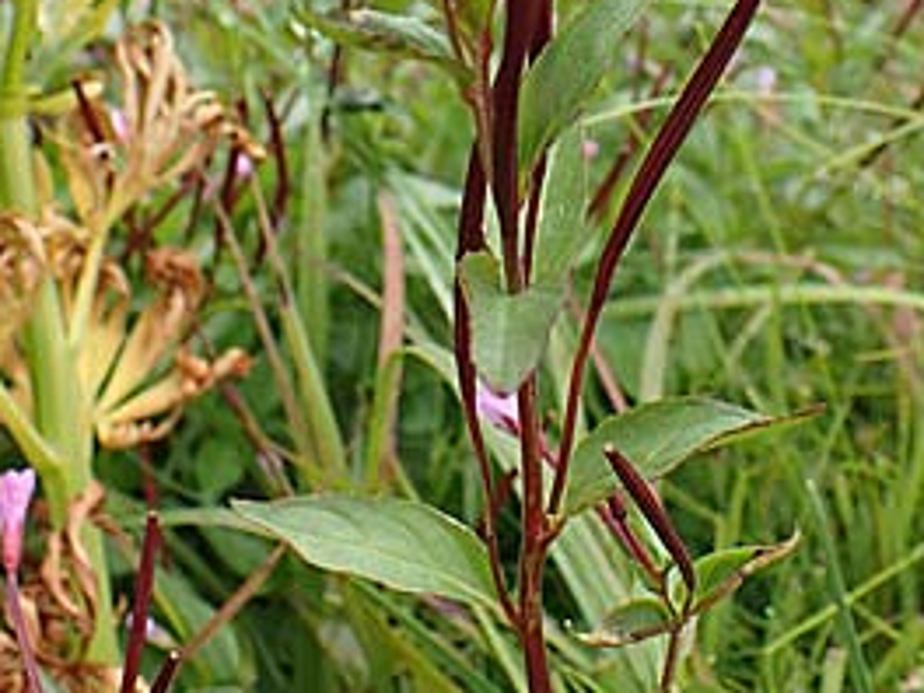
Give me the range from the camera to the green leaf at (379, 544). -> about 29.9 cm
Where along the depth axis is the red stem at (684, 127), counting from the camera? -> about 28.2 cm
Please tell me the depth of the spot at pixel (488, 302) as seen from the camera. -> about 27.3 cm
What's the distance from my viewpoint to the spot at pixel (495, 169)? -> about 27.4 cm
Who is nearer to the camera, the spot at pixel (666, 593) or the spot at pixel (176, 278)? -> the spot at pixel (666, 593)
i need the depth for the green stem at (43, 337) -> about 42.9 cm
